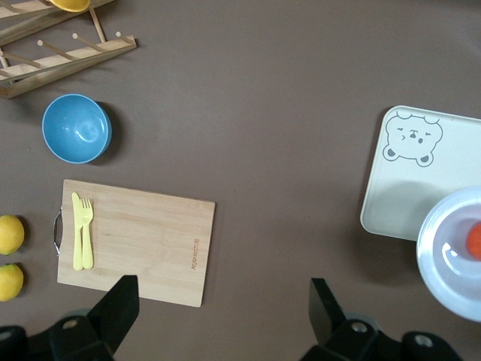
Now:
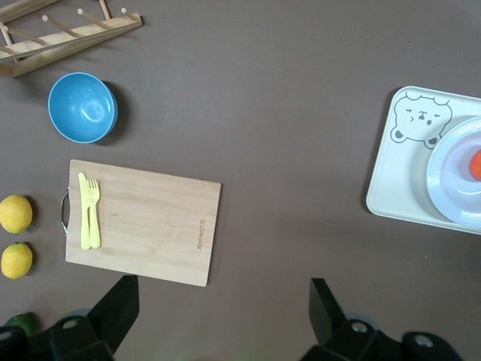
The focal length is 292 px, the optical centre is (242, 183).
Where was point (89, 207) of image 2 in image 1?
[81, 227]
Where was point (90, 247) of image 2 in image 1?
[83, 268]
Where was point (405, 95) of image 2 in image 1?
[396, 114]
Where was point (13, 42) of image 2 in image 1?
[9, 65]
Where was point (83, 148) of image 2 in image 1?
[76, 168]
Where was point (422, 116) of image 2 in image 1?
[413, 135]
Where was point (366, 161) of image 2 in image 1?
[359, 179]
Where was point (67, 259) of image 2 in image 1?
[59, 280]
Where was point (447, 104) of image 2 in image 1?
[437, 122]
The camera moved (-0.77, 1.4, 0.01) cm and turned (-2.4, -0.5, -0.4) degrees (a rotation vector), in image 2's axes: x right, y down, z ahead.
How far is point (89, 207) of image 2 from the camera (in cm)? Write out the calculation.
Same point in image 1: (81, 227)
Lens distortion: small
With the camera's turn undone = (81, 227) rotated by (2.4, 0.5, 0.4) degrees = (85, 213)
Shift in y = 213 - 207 = 6 px, too small to triangulate
Depth ~ 63.7 cm
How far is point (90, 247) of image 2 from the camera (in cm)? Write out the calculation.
Same point in image 1: (83, 268)
Lens distortion: small
With the camera's turn undone = (83, 268) rotated by (2.4, 0.5, 0.4) degrees = (87, 253)
Shift in y = 253 - 247 = 6 px, too small to triangulate
Depth ~ 65.3 cm
